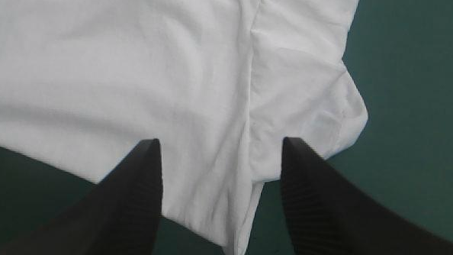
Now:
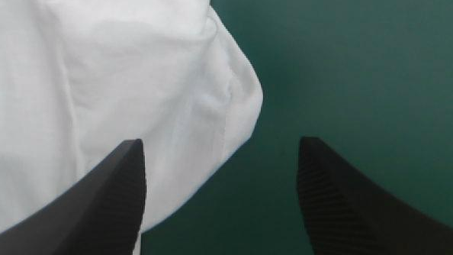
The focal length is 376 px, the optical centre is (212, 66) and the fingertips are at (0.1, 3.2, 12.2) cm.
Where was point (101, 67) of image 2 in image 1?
[276, 71]
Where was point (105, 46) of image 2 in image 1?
[282, 59]
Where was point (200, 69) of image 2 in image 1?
[327, 93]
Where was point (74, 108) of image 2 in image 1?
[250, 91]
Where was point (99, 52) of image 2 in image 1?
[277, 62]
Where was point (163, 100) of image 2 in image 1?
[307, 98]
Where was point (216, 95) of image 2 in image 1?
[334, 112]
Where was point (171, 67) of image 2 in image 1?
[317, 81]
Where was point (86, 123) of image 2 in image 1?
[255, 102]
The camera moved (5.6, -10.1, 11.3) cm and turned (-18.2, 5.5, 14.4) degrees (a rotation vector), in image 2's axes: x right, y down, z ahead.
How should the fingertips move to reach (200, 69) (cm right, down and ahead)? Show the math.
Match in image 1: (327, 93)
Lens distortion: small
Corrected for the turn = (327, 93) rotated by (18.2, -5.5, -14.4) degrees = (280, -52)
Disparity in y = -52 − 69 = -121 px
Pixels from centre = -52 − 66 = -118 px
Depth = (focal length × move down − pixels from centre × move ahead) / disparity = (376 × (-10.1) − (-118) × 11.3) / (-121) = (-3797.6 − (-1333.4)) / (-121) = -2464.2 / (-121) = 20.4 cm
Right of the camera = (x − centre x) × depth / focal length = (200 − 212) × 20.4 / 376 = -0.7 cm
Down from the camera = (y − centre y) × depth / focal length = (69 − 66) × 20.4 / 376 = 0.2 cm
From the fingertips = (right, down, depth) − fingertips = (-0.7, 0.2, 20.4) − (0.1, 3.2, 12.2) = (-0.8, -3.0, 8.2) cm
Between the fingers? no
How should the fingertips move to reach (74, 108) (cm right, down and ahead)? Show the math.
Match in image 1: (250, 91)
Lens distortion: small
Corrected for the turn = (250, 91) rotated by (18.2, -5.5, -14.4) degrees = (204, -35)
Disparity in y = -35 − 108 = -143 px
Pixels from centre = -35 − 66 = -101 px
Depth = (focal length × move down − pixels from centre × move ahead) / disparity = (376 × (-10.1) − (-101) × 11.3) / (-143) = (-3797.6 − (-1141.3)) / (-143) = -2656.3 / (-143) = 18.6 cm
Right of the camera = (x − centre x) × depth / focal length = (74 − 212) × 18.6 / 376 = -6.8 cm
Down from the camera = (y − centre y) × depth / focal length = (108 − 66) × 18.6 / 376 = 2.1 cm
From the fingertips = (right, down, depth) − fingertips = (-6.8, 2.1, 18.6) − (0.1, 3.2, 12.2) = (-6.9, -1.1, 6.4) cm
Between the fingers? no
